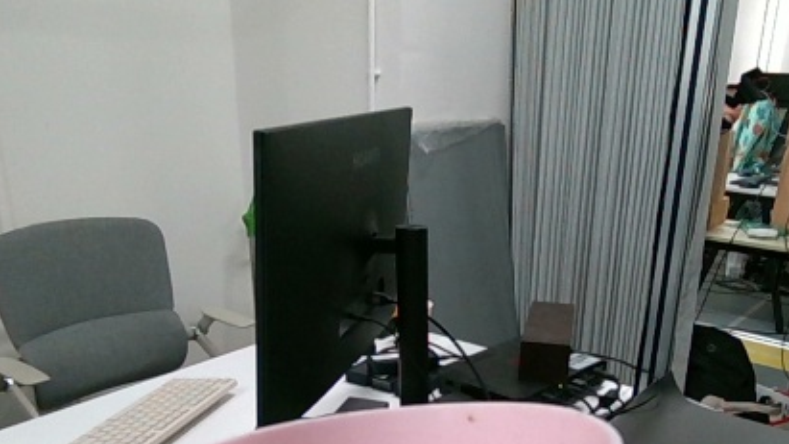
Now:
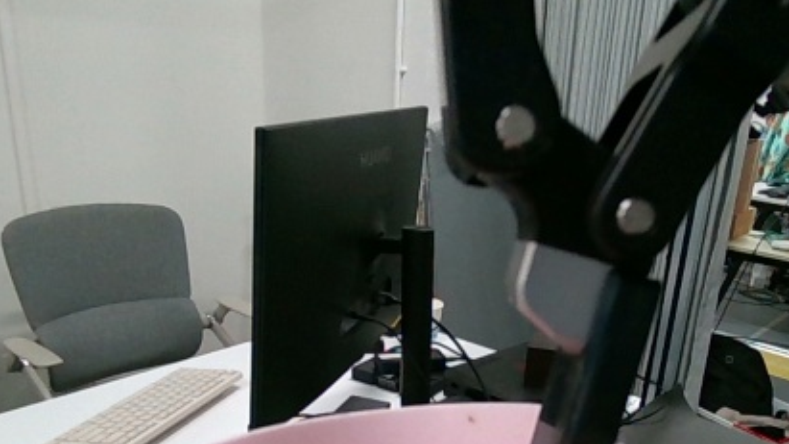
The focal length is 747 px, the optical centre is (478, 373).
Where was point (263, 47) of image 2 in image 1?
[235, 55]
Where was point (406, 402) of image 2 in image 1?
[404, 401]
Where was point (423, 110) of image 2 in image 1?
[407, 111]
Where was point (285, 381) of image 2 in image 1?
[287, 383]
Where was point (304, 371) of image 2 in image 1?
[305, 373]
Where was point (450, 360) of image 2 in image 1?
[442, 358]
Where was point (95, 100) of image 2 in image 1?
[67, 115]
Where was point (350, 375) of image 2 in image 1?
[345, 377]
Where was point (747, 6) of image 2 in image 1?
moved
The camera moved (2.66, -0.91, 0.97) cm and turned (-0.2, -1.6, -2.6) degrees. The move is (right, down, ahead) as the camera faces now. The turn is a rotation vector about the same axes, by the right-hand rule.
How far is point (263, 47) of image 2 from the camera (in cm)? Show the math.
Match in image 1: (235, 55)
Lens distortion: small
Corrected for the turn = (235, 55) rotated by (0.2, 1.6, 2.6) degrees = (272, 44)
Parallax in x = 272 − 263 = 9 px, too small to triangulate
Estimated depth ≈ 249.2 cm
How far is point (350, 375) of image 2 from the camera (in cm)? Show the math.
Match in image 1: (345, 377)
Lens distortion: small
Corrected for the turn = (345, 377) rotated by (0.2, 1.6, 2.6) degrees = (366, 369)
Parallax in x = 366 − 350 = 16 px
Pixels from centre = 366 − 478 = -112 px
Depth = (focal length × move right − pixels from centre × move ahead) / parallax = (747 × 2.66 − (-112) × 0.97) / 16 = (1987.02 − (-108.64)) / 16 = 2095.66 / 16 = 131.0 cm
